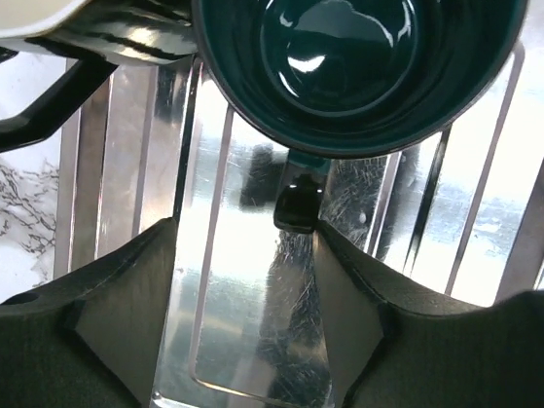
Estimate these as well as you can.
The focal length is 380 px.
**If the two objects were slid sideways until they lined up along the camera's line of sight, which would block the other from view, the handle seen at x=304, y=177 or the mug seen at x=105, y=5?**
the mug

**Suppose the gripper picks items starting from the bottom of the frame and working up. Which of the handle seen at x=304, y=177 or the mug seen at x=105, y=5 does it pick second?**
the mug

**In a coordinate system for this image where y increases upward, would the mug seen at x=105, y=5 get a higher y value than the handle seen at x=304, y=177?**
yes

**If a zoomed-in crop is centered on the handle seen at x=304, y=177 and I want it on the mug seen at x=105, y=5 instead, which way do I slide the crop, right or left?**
left

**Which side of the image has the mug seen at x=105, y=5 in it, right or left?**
left

